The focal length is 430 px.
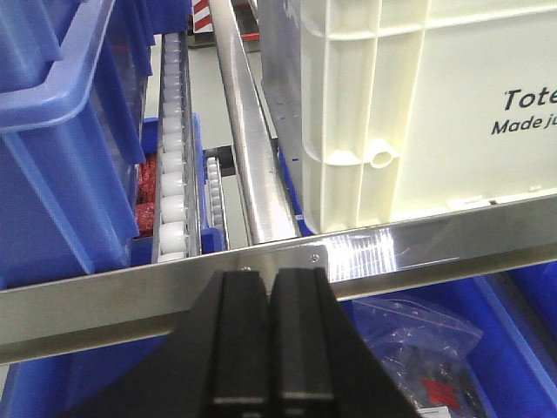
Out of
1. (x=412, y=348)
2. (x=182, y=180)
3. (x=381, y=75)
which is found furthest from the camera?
(x=412, y=348)

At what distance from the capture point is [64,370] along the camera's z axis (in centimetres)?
82.1

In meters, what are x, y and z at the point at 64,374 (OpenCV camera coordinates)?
(-0.387, 0.348, 0.819)

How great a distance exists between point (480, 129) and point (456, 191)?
0.059 meters

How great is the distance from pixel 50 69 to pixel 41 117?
1.45 inches

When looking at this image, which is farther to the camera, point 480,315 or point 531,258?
point 480,315

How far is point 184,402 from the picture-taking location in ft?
0.211

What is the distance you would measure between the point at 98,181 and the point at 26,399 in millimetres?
583

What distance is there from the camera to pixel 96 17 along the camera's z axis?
0.310 meters

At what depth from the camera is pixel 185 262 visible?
1.060ft

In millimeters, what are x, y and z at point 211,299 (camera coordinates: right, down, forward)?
(-13, 25, 98)

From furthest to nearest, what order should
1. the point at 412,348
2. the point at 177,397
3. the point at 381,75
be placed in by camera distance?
the point at 412,348 → the point at 381,75 → the point at 177,397

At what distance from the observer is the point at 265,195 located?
36.7 cm

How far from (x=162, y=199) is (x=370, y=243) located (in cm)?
20.1

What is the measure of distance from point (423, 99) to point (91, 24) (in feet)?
0.756

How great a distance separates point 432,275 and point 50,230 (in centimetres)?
30.6

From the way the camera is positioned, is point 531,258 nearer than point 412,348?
Yes

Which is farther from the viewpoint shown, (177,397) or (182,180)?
(182,180)

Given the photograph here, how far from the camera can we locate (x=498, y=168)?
1.104 feet

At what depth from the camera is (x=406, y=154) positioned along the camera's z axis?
1.002 feet

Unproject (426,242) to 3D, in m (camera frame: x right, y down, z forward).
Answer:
(0.128, 0.042, 0.352)

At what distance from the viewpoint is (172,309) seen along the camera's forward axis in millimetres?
344

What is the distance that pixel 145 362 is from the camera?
7.4 centimetres
